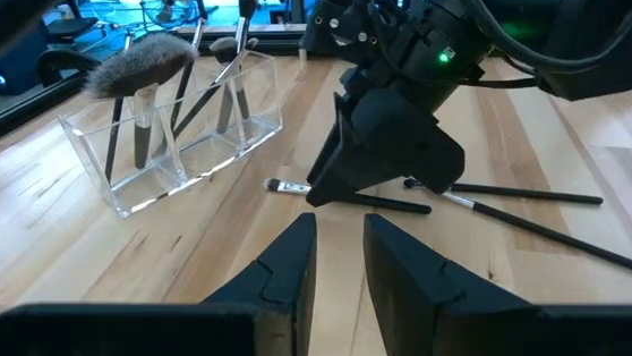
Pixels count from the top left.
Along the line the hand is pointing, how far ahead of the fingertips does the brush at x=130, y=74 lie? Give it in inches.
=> 6 inches
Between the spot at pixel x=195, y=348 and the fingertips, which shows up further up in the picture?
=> the fingertips
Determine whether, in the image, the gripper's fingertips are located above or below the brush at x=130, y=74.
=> below
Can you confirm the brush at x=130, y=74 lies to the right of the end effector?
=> no
